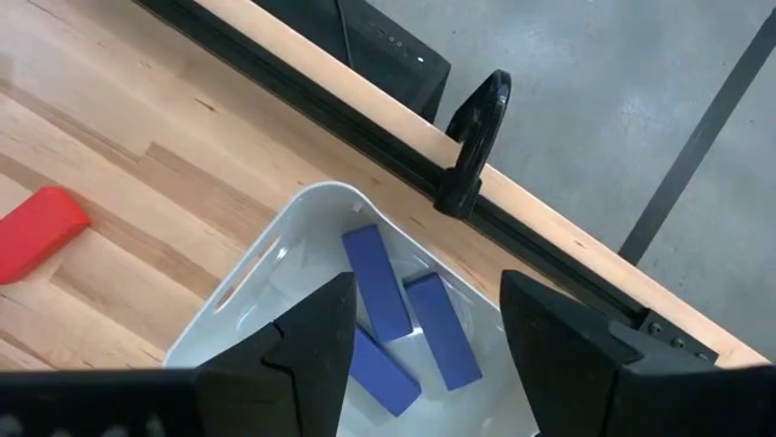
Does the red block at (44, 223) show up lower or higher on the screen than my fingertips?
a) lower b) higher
b

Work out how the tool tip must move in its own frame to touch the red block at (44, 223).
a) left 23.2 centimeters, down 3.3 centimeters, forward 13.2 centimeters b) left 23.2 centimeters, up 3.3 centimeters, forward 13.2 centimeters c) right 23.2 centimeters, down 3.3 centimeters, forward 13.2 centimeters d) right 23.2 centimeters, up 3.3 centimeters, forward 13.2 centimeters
a

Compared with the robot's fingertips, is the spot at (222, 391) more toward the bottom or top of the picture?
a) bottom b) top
a

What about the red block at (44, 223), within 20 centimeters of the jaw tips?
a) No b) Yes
a

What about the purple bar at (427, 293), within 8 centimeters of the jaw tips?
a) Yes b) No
b

